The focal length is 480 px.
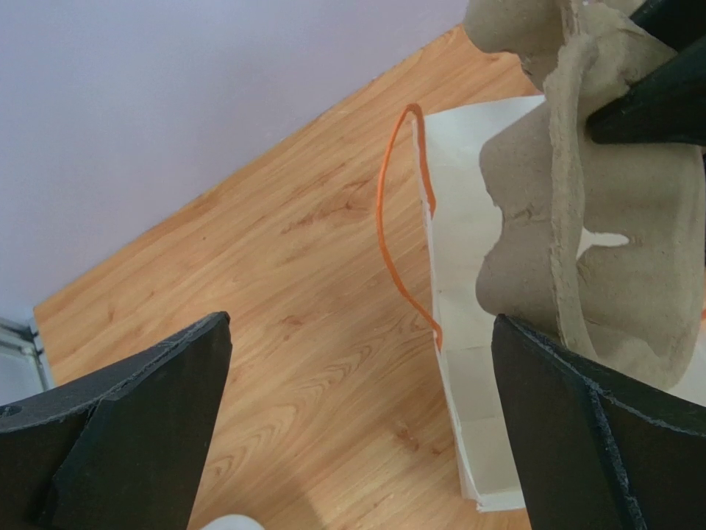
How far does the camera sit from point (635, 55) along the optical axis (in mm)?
146

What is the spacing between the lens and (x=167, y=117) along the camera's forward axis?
21.75 inches

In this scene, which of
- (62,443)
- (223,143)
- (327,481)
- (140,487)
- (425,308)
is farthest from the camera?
(223,143)

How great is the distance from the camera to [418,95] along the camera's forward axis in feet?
2.13

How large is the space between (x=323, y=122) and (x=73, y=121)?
305mm

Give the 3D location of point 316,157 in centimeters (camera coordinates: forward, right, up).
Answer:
(64.4, -4.8, 14.4)

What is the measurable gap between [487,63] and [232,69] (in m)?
0.34

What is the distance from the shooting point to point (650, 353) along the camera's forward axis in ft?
0.46

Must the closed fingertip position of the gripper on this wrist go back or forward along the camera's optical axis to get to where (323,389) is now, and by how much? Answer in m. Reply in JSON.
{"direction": "forward", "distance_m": 0.364}

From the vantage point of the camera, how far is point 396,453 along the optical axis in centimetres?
47.0

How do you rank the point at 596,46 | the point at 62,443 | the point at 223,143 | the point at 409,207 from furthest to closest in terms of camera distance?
1. the point at 223,143
2. the point at 409,207
3. the point at 596,46
4. the point at 62,443

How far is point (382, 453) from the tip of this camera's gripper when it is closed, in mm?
365

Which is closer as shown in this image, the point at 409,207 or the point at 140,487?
the point at 140,487

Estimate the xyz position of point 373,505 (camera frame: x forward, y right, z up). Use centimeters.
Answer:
(45.4, 2.0, -23.1)

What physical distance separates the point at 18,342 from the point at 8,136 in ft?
1.02

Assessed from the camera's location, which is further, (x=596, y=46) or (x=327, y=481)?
(x=327, y=481)

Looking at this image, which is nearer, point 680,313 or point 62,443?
point 62,443

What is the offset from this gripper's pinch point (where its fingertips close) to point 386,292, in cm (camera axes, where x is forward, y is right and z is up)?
(39.3, 3.6, -1.1)

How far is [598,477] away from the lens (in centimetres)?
8.1

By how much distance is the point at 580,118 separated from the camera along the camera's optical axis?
15.7 centimetres

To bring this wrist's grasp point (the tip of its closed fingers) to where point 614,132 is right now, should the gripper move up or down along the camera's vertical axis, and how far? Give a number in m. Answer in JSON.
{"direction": "up", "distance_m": 0.063}

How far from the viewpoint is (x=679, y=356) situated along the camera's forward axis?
142mm

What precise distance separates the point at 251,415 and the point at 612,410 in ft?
1.60

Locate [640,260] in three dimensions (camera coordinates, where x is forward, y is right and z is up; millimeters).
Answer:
(151, 93, 2)

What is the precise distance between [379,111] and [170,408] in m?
0.60

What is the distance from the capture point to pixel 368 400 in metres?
0.50

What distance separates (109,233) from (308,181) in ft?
0.89
